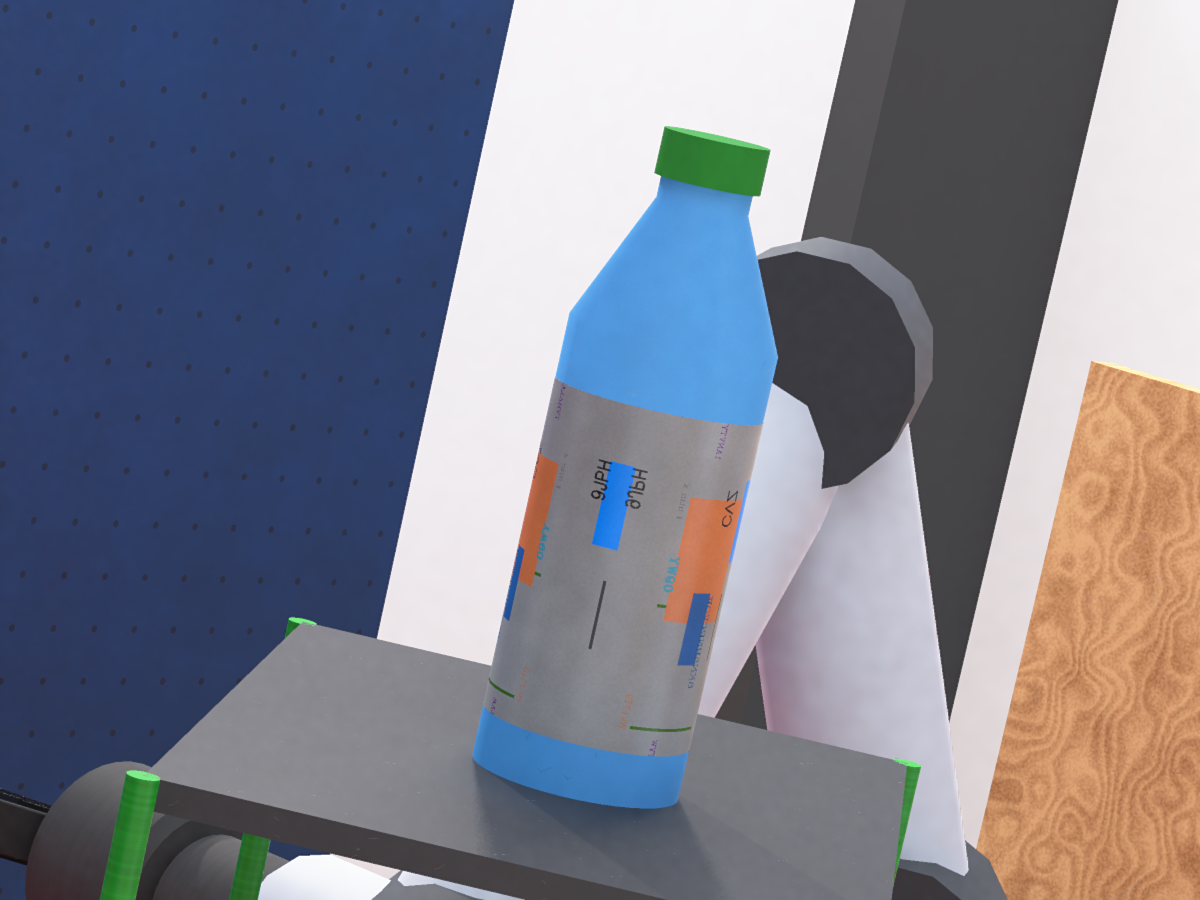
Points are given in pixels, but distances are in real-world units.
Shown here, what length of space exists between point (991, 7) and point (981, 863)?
299.1 centimetres

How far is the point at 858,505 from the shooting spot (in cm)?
156.0

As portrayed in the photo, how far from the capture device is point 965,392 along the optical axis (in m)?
4.680

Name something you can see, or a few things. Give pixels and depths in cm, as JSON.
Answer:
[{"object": "bottle", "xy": [637, 495], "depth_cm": 117.5}]

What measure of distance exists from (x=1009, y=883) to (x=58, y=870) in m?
0.936

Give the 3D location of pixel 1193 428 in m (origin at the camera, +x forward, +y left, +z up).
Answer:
(2.297, -0.314, 0.011)

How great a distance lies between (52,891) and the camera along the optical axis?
153.0 centimetres

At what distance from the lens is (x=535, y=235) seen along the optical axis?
5076 millimetres

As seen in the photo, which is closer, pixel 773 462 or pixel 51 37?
pixel 773 462

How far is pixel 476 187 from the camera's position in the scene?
511.6 centimetres

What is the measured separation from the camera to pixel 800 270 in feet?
5.042

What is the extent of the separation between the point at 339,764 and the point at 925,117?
3393 millimetres

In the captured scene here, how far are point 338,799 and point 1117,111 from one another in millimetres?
3667

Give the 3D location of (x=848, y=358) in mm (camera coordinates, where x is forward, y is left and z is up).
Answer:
(1538, -88, 32)

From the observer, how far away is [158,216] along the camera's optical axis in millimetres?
2194

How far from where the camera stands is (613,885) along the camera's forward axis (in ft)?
3.599

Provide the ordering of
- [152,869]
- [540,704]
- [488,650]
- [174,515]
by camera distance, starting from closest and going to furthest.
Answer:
[540,704] → [152,869] → [174,515] → [488,650]

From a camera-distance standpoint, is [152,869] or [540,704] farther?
[152,869]
